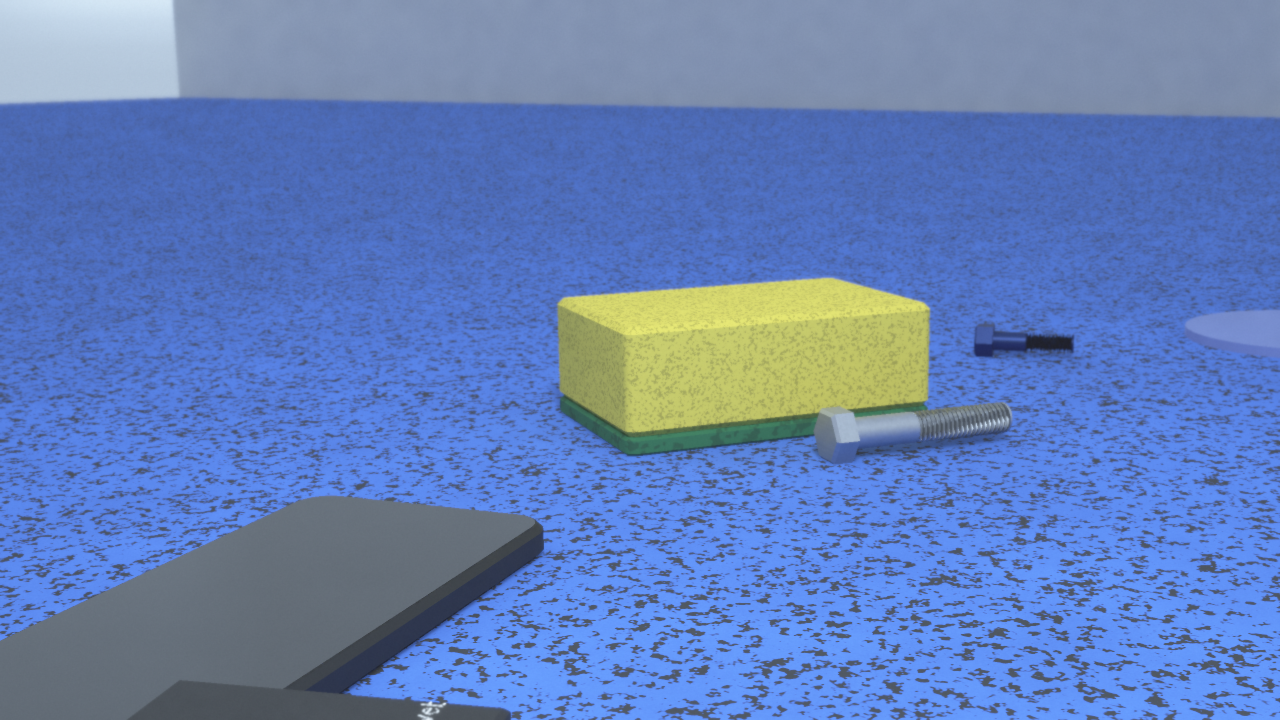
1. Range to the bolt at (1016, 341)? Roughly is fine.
624 mm
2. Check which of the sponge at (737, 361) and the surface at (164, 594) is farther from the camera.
the sponge at (737, 361)
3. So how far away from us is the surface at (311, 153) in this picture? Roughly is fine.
2042 mm
